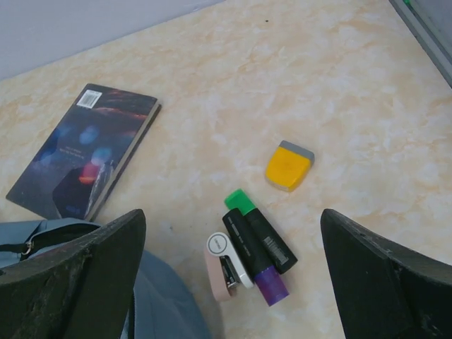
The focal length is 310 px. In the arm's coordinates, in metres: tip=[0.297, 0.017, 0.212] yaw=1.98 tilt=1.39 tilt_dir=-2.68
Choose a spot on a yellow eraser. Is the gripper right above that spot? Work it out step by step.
Yellow eraser: at (292, 162)
Where the gripper would land: (280, 280)
Error right in the image ≈ 0.021 m
Error up in the image ≈ 0.129 m
Image right, in the arm's axes = (cos(yaw), sin(yaw)) = (cos(1.98), sin(1.98)) = (-0.398, 0.917)
Image up, in the arm's axes = (-sin(yaw), cos(yaw)) = (-0.917, -0.398)
Move = error right * image right + error up * image up = 0.021 * (-0.398, 0.917) + 0.129 * (-0.917, -0.398) = (-0.127, -0.032) m
Goal = tip + move = (0.297, 0.017) + (-0.127, -0.032) = (0.170, -0.015) m
Length of the move = sqrt((-0.127)^2 + (-0.032)^2) = 0.131 m
Lined up (within 0.02 m)? 0.131 >= 0.02, so no
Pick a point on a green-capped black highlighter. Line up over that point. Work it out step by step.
Green-capped black highlighter: at (237, 200)
Where the gripper would land: (280, 280)
Error right in the image ≈ -0.045 m
Error up in the image ≈ 0.090 m
Image right, in the arm's axes = (cos(yaw), sin(yaw)) = (cos(1.98), sin(1.98)) = (-0.398, 0.917)
Image up, in the arm's axes = (-sin(yaw), cos(yaw)) = (-0.917, -0.398)
Move = error right * image right + error up * image up = -0.045 * (-0.398, 0.917) + 0.090 * (-0.917, -0.398) = (-0.065, -0.077) m
Goal = tip + move = (0.297, 0.017) + (-0.065, -0.077) = (0.232, -0.060) m
Length of the move = sqrt((-0.065)^2 + (-0.077)^2) = 0.101 m
Lined up before moving (within 0.02 m)? 0.101 >= 0.02, so no
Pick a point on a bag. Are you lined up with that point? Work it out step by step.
Bag: at (2, 244)
Where the gripper would land: (280, 280)
Error right in the image ≈ -0.300 m
Error up in the image ≈ 0.040 m
Image right, in the arm's axes = (cos(yaw), sin(yaw)) = (cos(1.98), sin(1.98)) = (-0.398, 0.917)
Image up, in the arm's axes = (-sin(yaw), cos(yaw)) = (-0.917, -0.398)
Move = error right * image right + error up * image up = -0.300 * (-0.398, 0.917) + 0.040 * (-0.917, -0.398) = (0.083, -0.291) m
Goal = tip + move = (0.297, 0.017) + (0.083, -0.291) = (0.380, -0.274) m
Length of the move = sqrt(0.083^2 + (-0.291)^2) = 0.303 m
Lined up (within 0.02 m)? 0.303 >= 0.02, so no
